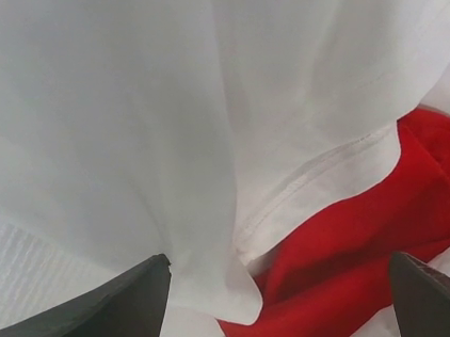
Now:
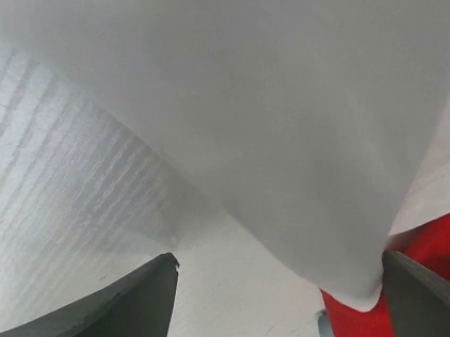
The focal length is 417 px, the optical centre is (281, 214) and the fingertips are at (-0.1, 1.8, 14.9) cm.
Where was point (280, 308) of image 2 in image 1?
out of view
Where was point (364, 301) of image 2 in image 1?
[245, 316]
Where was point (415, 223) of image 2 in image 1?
[270, 245]
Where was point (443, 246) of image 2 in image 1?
[297, 260]
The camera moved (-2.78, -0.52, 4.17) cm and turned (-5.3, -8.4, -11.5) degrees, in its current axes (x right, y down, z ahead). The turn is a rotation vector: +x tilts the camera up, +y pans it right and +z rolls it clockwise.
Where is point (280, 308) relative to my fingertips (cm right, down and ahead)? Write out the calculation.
In image 1: out of view, so can't triangulate
Depth: about 20.4 cm
Right of the camera = (x - centre x) * depth / focal length = (280 - 281) * 20.4 / 417 = 0.0 cm
Down from the camera = (y - centre y) * depth / focal length = (308 - 214) * 20.4 / 417 = 4.6 cm
From the fingertips = (right, down, depth) - fingertips = (0.0, 4.6, 20.4) - (-0.1, 1.8, 14.9) = (0.1, 2.8, 5.5) cm
Between the fingers? no
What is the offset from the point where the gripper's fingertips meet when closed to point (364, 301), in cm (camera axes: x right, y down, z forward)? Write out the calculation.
In image 1: (245, 316)
Lens distortion: small
Without the rotation = (245, 316) rotated by (5.3, 8.4, 11.5) degrees = (291, 273)
Disparity in x = 291 - 364 = -73 px
Pixels from centre = 291 - 281 = 10 px
Depth = (focal length * move right - pixels from centre * move ahead) / disparity = (417 * (-2.78) - 10 * 4.17) / (-73) = (-1159.26 - 41.7) / (-73) = -1200.96 / (-73) = 16.5 cm
Right of the camera = (x - centre x) * depth / focal length = (364 - 281) * 16.5 / 417 = 3.3 cm
Down from the camera = (y - centre y) * depth / focal length = (301 - 214) * 16.5 / 417 = 3.4 cm
From the fingertips = (right, down, depth) - fingertips = (3.3, 3.4, 16.5) - (-0.1, 1.8, 14.9) = (3.4, 1.6, 1.6) cm
Between the fingers? no
